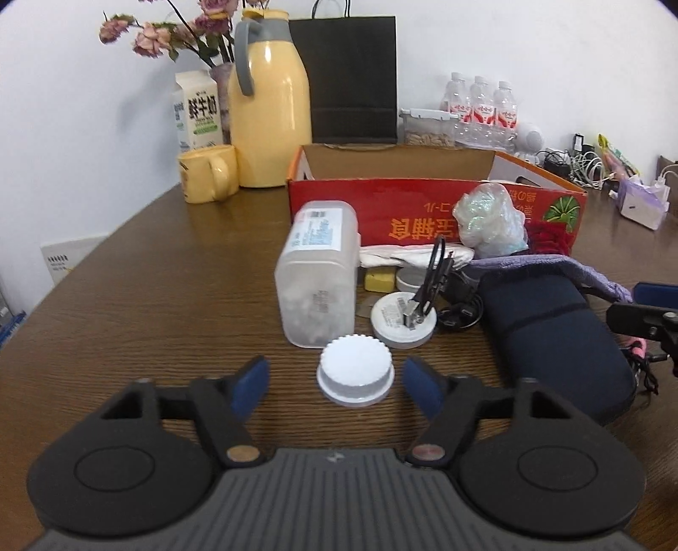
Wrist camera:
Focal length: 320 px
<question>Any idea how wide the white cap at (x=356, y=371) is?
Options: 8.0 centimeters | 1.0 centimeters | 2.0 centimeters | 4.0 centimeters</question>
<answer>4.0 centimeters</answer>
<question>what is distance of the white cap at (x=356, y=371) to the camera
Options: 26.4 centimeters | 5.2 centimeters | 15.3 centimeters | 8.9 centimeters</question>
<answer>15.3 centimeters</answer>
